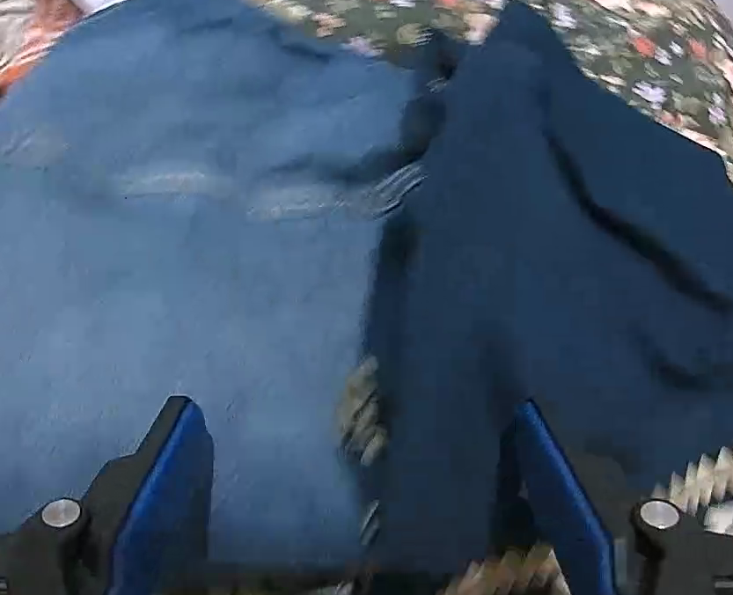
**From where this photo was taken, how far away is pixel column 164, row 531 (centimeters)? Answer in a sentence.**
The range from the camera to pixel column 164, row 531 is 8.2 centimeters.

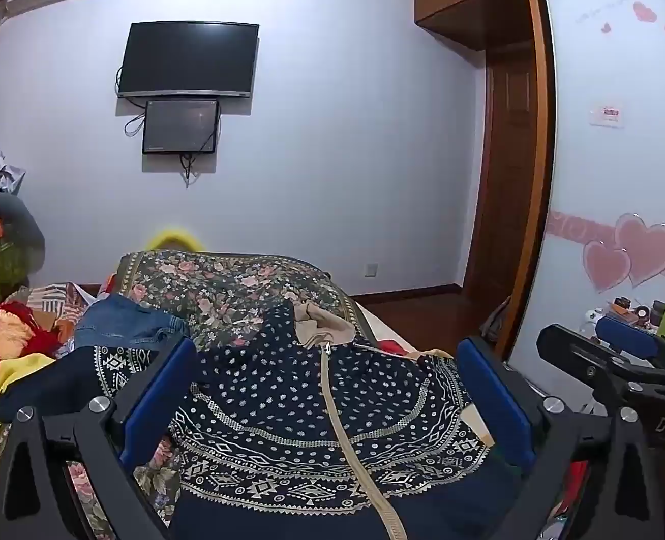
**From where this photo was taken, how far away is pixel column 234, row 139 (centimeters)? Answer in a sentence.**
The range from the camera to pixel column 234, row 139 is 148.7 centimeters.

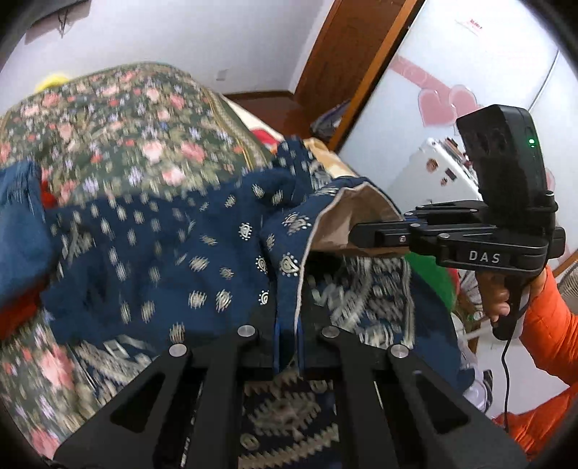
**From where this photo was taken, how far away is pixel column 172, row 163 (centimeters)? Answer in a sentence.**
The range from the camera to pixel column 172, row 163 is 29.0 centimeters.

